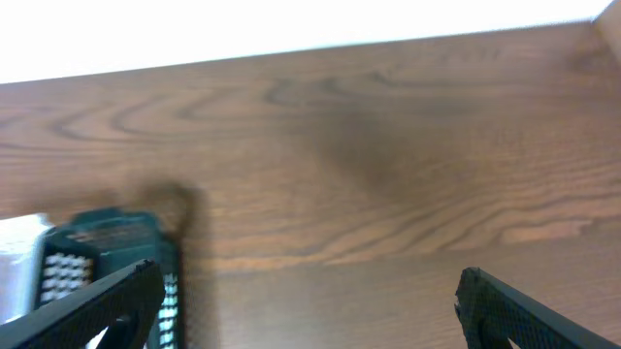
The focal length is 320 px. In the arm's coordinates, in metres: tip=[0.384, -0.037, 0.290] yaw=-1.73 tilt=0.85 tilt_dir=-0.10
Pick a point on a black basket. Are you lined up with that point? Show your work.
Black basket: pixel (111, 237)
Going straight down, the gripper lands at: (324, 306)
Error right in the picture ≈ -0.247 m
Error up in the picture ≈ 0.072 m
Picture right, in the arm's axes = (cos(yaw), sin(yaw)) = (cos(-1.73), sin(-1.73)) = (-0.159, -0.987)
Picture up, in the arm's axes = (-sin(yaw), cos(yaw)) = (0.987, -0.159)
Move = error right × picture right + error up × picture up = -0.247 × (-0.159, -0.987) + 0.072 × (0.987, -0.159) = (0.110, 0.232) m
Target = tip + move = (0.384, -0.037) + (0.110, 0.232) = (0.494, 0.195) m
Distance to move = √(0.110² + 0.232²) = 0.257 m
Lined up (within 0.02 m)? 0.257 ≥ 0.02, so no
